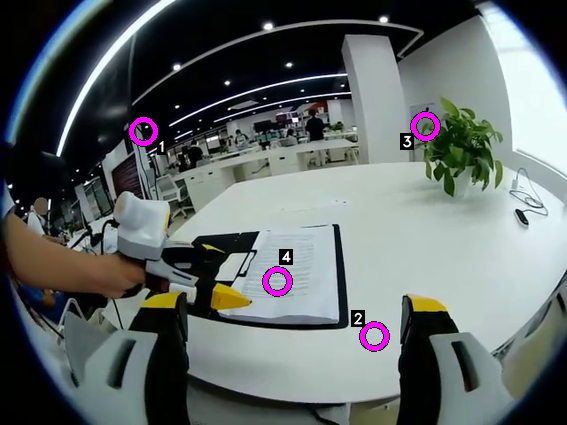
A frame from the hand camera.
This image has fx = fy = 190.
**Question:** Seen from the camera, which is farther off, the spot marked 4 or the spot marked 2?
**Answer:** spot marked 4

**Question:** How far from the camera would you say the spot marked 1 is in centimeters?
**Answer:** 380

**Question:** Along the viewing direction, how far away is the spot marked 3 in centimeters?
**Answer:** 51

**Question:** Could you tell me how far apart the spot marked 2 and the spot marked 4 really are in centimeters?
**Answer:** 21

